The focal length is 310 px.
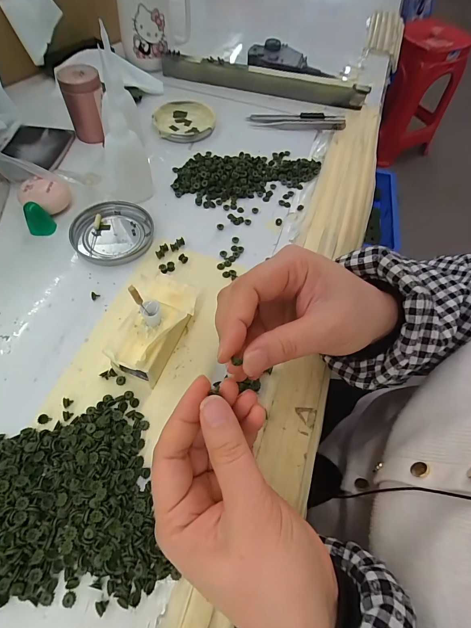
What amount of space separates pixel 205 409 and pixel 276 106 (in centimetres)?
47.2

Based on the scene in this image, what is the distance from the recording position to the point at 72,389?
231mm

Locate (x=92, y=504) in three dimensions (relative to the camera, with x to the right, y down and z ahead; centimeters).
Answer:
(-9.0, 11.9, 18.3)

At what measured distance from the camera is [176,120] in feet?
1.424

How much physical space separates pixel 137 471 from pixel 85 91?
1.273 feet

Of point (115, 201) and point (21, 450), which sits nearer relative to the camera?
point (21, 450)

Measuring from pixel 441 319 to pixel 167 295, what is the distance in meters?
0.206

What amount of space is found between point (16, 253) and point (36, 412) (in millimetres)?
167

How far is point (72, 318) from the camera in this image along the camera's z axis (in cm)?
26.5

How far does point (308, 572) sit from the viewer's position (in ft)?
0.432

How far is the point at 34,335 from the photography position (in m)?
0.253

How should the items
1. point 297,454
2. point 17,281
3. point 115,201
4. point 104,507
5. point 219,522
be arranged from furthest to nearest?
1. point 115,201
2. point 17,281
3. point 297,454
4. point 104,507
5. point 219,522

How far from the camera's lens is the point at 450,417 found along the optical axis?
20.9cm

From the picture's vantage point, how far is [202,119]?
433mm

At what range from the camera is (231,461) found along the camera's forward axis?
0.143 meters

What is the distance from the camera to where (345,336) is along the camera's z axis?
18.3 centimetres

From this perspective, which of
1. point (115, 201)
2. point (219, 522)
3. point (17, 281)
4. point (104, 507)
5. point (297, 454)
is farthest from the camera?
point (115, 201)

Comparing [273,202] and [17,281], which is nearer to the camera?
[17,281]

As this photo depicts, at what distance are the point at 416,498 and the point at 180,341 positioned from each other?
194mm

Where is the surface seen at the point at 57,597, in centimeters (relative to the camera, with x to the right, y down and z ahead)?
(-10.4, 16.5, 16.7)

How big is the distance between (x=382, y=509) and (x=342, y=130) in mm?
440

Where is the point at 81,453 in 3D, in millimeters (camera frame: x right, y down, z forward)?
(-101, 92, 194)

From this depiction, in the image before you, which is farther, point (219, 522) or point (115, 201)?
point (115, 201)
